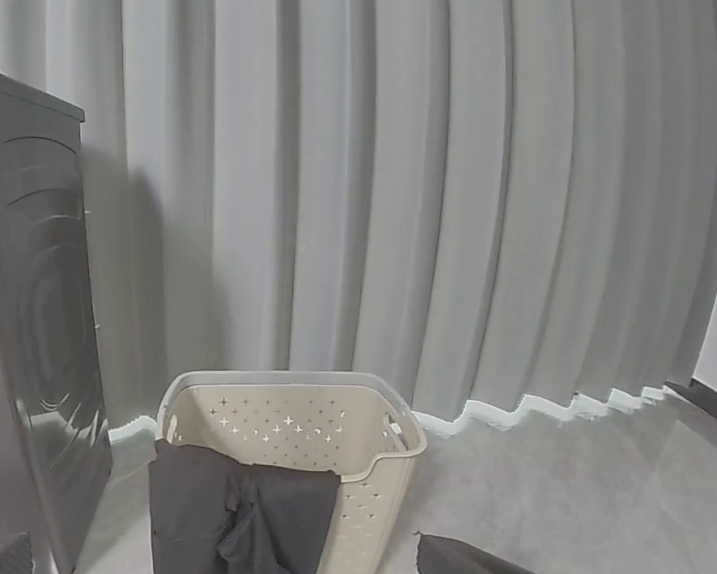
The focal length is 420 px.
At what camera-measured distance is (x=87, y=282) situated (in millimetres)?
720

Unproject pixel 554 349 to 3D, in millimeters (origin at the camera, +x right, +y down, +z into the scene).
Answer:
(659, 192, 1408)

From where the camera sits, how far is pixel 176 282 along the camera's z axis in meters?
0.936

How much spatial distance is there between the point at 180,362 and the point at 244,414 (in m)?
0.360

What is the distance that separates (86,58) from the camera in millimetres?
748

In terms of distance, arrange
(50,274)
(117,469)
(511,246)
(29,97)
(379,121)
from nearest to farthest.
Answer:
(29,97) → (50,274) → (117,469) → (379,121) → (511,246)

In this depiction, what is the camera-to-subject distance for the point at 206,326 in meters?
1.048

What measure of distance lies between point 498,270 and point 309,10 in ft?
2.796

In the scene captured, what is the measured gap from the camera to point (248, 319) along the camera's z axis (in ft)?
3.445

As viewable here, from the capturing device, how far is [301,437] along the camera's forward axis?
771 millimetres

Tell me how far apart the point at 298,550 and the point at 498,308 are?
0.974 m

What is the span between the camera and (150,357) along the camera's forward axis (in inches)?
38.92

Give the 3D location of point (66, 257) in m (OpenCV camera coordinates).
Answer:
(-0.494, -0.063, 0.609)

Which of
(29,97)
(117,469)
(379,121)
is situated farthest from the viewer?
(379,121)

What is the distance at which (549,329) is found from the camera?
1.385 m

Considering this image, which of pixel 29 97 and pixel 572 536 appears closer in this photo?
pixel 29 97

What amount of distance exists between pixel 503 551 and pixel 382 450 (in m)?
0.409

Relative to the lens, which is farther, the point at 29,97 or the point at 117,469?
the point at 117,469

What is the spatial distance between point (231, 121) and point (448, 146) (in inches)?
22.02

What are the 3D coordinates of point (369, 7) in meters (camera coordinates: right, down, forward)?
(0.064, -0.668, 0.949)

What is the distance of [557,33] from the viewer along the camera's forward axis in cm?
108.8

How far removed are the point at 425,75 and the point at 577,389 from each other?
3.868ft

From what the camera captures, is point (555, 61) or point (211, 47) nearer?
point (211, 47)
